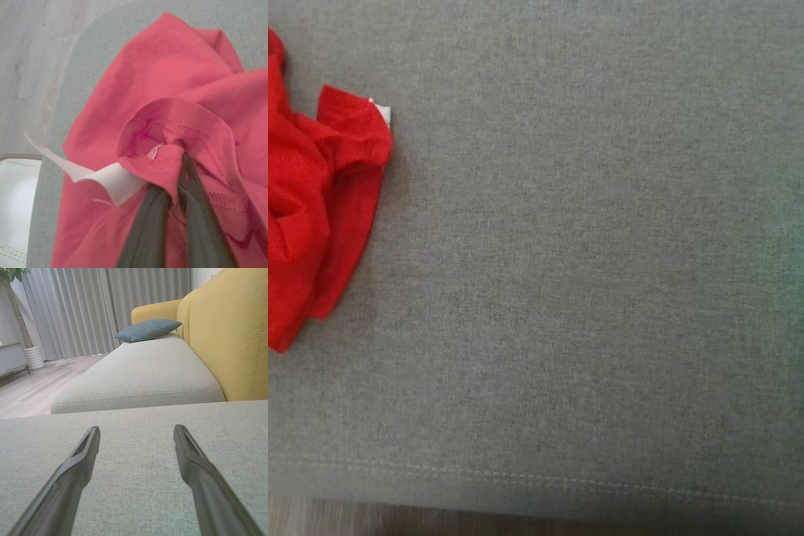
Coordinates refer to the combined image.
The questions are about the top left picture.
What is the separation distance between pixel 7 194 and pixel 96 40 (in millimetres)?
468

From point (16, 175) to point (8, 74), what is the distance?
567 millimetres

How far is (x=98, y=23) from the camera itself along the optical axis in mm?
271

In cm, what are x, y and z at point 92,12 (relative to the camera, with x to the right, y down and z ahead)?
(-18.3, -54.6, 88.1)

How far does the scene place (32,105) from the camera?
2.634 feet

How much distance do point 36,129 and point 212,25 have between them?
0.727 m

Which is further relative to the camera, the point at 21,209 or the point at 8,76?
the point at 8,76

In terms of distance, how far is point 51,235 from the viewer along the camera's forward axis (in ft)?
0.573

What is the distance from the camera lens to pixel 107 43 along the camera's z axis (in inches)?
9.42

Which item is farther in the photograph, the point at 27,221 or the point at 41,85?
the point at 41,85

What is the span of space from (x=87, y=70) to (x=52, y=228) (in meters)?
0.173

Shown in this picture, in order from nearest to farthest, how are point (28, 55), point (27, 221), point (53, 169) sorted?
point (53, 169), point (27, 221), point (28, 55)

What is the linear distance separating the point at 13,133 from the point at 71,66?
646 mm

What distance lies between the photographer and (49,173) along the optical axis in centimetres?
20.1

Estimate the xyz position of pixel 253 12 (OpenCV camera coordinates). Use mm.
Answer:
(124, -130, 171)

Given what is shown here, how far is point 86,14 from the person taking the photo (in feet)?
2.906

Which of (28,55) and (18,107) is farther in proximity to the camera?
(28,55)

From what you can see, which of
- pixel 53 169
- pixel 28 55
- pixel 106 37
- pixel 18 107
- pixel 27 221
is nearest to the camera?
pixel 53 169

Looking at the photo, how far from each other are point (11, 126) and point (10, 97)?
13.0cm

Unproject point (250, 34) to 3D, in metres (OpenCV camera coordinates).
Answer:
(0.113, -0.099, 0.160)

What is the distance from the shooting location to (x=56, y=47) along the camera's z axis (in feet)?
2.873

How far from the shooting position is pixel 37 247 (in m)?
0.182

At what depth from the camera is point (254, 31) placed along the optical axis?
0.527ft
